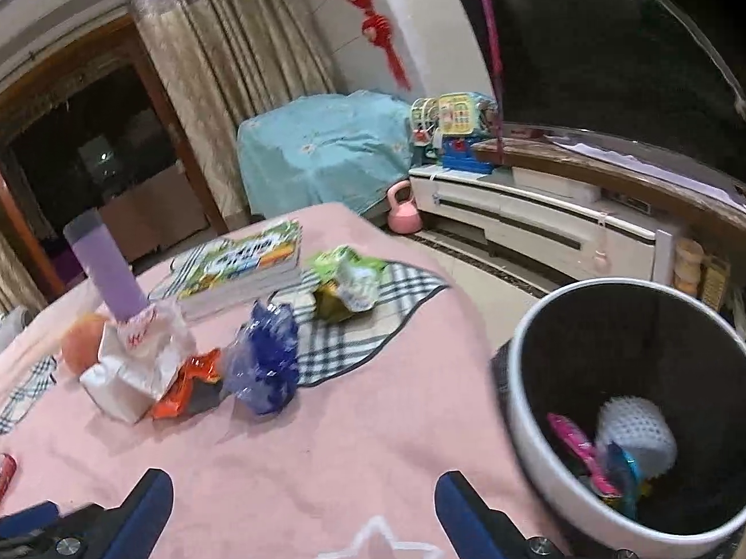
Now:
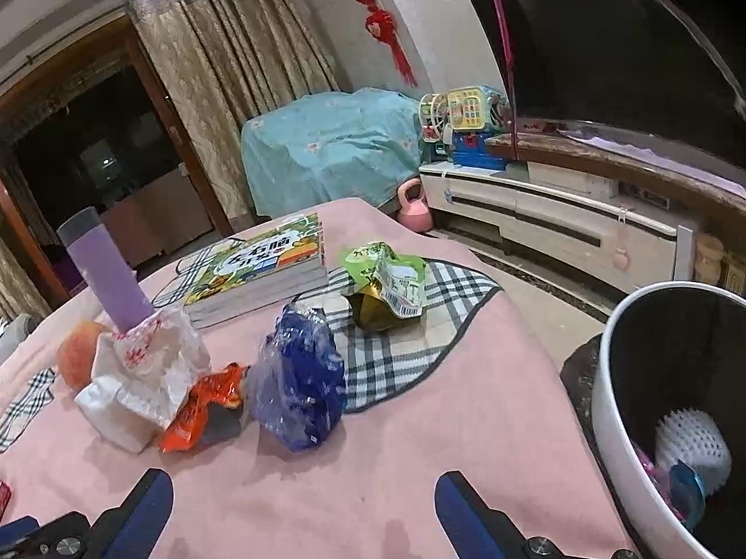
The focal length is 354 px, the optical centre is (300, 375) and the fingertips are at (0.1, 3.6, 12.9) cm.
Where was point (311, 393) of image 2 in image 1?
[271, 369]
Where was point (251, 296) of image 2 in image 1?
[234, 292]
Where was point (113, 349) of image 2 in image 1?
[116, 334]
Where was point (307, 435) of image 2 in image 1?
[269, 402]
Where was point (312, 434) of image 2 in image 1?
[273, 402]
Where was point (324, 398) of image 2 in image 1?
[281, 372]
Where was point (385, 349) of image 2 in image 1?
[340, 337]
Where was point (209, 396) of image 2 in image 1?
[193, 373]
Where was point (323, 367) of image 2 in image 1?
[282, 349]
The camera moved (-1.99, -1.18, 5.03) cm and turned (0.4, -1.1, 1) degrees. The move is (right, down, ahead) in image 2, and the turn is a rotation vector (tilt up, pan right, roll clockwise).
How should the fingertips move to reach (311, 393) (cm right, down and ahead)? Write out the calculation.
Match in image 1: (271, 369)
Lens distortion: small
Corrected for the turn = (271, 369) rotated by (-0.4, 1.1, -1) degrees = (278, 372)
Disparity in x = 278 − 311 = -33 px
Pixels from centre = 278 − 300 = -22 px
Depth = (focal length × move right − pixels from centre × move ahead) / disparity = (354 × (-1.99) − (-22) × 5.03) / (-33) = (-704.46 − (-110.66)) / (-33) = -593.8 / (-33) = 18.0 cm
Right of the camera = (x − centre x) × depth / focal length = (311 − 300) × 18.0 / 354 = 0.6 cm
Down from the camera = (y − centre y) × depth / focal length = (393 − 375) × 18.0 / 354 = 0.9 cm
From the fingertips = (right, down, depth) − fingertips = (0.6, 0.9, 18.0) − (0.1, 3.6, 12.9) = (0.5, -2.7, 5.1) cm
Is that point where the fingertips would close? no
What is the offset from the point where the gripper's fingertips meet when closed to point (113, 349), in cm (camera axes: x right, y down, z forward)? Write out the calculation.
Match in image 1: (116, 334)
Lens distortion: too large to triangulate
Depth by eye ≈ 21.9 cm
Right of the camera ≈ -13.0 cm
Down from the camera ≈ -1.8 cm
From the fingertips = (right, down, depth) − fingertips = (-13.0, -1.8, 21.9) − (0.1, 3.6, 12.9) = (-13.1, -5.4, 9.0) cm
Is that point where the fingertips would close? no
